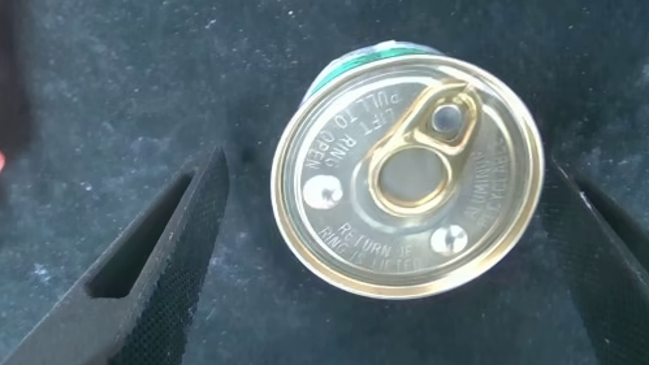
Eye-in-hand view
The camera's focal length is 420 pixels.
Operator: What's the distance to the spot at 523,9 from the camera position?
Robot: about 11.2 cm
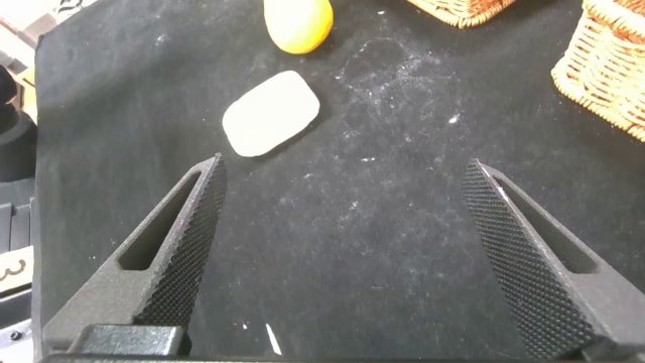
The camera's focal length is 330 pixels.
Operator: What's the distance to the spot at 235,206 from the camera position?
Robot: about 28.2 cm
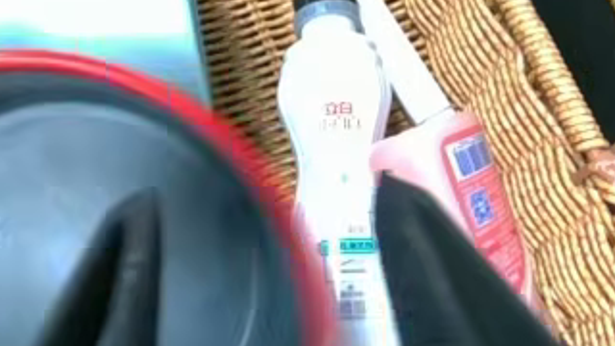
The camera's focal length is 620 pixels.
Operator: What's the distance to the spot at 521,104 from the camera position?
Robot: about 22.2 cm
